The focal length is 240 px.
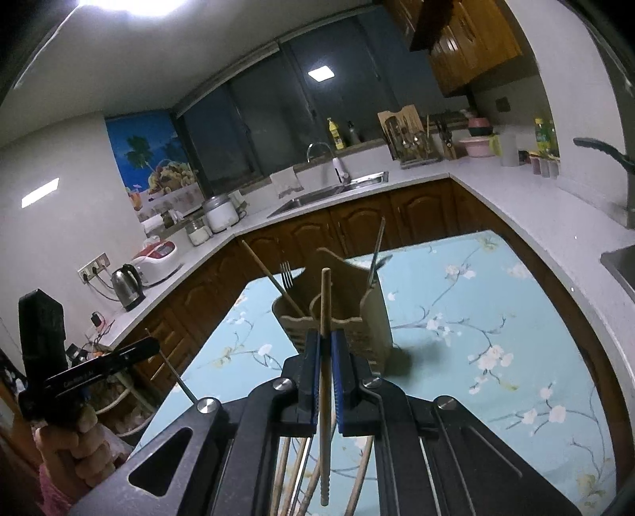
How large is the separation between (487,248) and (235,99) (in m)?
2.351

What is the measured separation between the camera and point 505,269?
15.85 inches

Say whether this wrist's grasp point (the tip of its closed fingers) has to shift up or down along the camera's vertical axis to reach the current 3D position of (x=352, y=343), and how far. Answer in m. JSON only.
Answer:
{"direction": "down", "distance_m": 0.059}

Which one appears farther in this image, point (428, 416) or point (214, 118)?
point (214, 118)

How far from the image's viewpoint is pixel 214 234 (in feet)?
6.360

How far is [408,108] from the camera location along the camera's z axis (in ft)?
4.245

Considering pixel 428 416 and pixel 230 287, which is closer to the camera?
pixel 428 416

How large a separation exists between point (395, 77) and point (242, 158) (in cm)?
153.3

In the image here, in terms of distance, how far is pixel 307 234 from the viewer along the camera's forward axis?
148.2 cm

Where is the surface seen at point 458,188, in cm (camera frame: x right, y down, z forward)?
(65.5, -40.2, 99.7)

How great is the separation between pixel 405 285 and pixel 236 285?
1.318 m

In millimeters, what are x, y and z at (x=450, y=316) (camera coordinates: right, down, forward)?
(219, 75, 375)

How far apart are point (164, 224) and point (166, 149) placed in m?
0.858

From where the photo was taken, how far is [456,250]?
53.5 cm

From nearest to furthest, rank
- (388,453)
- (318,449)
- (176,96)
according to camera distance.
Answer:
(388,453) → (318,449) → (176,96)

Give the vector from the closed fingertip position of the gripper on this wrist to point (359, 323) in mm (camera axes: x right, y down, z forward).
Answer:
(43, 25, 158)

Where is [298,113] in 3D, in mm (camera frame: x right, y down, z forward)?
(-202, -1329, 1727)

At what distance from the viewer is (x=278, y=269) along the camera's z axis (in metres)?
1.676

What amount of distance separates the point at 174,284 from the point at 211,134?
1.712 m

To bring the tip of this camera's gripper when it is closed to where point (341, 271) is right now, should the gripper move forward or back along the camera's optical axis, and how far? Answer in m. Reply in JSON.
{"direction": "forward", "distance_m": 0.211}

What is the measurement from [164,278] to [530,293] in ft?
5.226

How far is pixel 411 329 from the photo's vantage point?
1.278 feet

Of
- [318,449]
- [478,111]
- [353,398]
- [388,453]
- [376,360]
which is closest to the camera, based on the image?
[388,453]

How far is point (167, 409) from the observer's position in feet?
1.284

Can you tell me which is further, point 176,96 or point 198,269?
point 176,96

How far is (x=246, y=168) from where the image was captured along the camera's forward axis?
6.852 feet

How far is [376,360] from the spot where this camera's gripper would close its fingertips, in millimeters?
224
